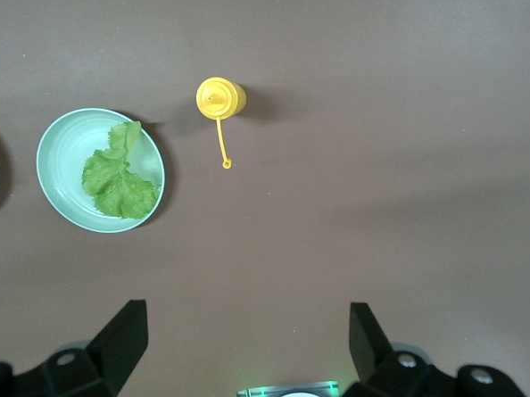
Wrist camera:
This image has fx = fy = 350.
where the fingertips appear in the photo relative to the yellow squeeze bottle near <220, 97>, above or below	below
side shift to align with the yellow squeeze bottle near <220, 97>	left by 4.6cm
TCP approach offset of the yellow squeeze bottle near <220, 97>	23.5cm
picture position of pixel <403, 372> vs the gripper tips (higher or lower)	lower
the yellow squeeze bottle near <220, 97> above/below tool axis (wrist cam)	up by 12.9cm
